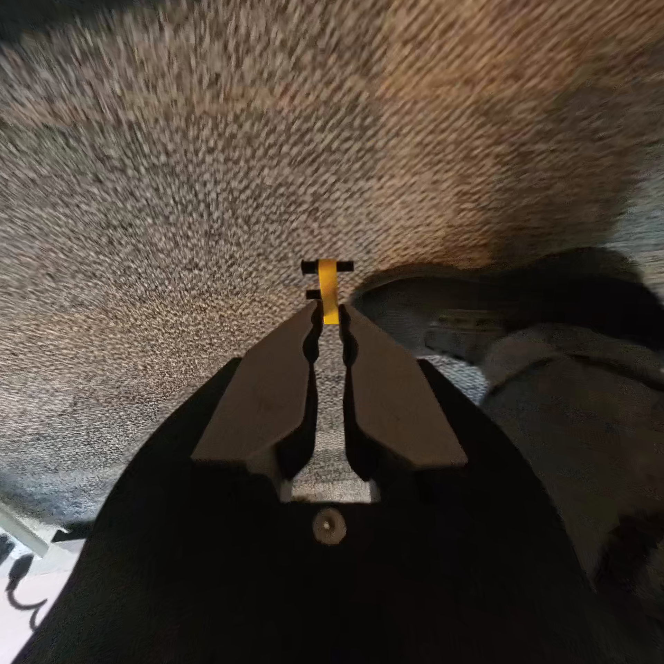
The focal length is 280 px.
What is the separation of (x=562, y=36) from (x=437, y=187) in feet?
0.403

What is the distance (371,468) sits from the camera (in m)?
0.071

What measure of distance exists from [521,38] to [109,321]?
0.458 m

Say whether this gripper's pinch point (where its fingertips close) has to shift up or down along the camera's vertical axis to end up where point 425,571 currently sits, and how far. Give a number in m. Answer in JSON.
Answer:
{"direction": "down", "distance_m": 0.053}

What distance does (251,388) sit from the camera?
0.274ft

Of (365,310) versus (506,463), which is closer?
(506,463)

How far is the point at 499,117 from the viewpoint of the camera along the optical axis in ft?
0.764

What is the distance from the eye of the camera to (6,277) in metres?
0.279

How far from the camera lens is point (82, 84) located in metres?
0.199

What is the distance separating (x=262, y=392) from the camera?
82mm

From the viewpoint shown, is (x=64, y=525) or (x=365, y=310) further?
(x=64, y=525)

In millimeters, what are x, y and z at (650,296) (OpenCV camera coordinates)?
(268, -30, 234)

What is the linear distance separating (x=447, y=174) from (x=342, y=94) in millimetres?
113

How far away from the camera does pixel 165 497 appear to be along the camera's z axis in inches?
2.26

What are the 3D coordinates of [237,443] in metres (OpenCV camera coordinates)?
(-0.023, 0.027, 0.068)

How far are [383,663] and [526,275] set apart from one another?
1.134 feet

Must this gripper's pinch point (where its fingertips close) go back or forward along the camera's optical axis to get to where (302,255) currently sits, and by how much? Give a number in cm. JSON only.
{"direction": "forward", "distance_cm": 14.1}

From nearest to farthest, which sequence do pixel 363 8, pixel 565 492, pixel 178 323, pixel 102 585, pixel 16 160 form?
pixel 102 585 → pixel 565 492 → pixel 363 8 → pixel 16 160 → pixel 178 323

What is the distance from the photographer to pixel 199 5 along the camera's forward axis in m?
0.181

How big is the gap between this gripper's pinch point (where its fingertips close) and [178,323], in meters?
0.254

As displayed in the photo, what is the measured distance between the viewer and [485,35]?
20.2cm

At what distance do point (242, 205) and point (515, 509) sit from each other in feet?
0.921

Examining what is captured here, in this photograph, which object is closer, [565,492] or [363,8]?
[565,492]

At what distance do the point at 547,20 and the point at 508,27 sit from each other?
2.8 centimetres

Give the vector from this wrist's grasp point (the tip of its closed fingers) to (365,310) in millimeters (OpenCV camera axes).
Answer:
(39, -9, 168)

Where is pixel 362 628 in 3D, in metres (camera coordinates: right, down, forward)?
(0.004, 0.042, 0.039)

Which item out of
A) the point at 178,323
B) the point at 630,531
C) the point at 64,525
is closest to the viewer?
the point at 630,531
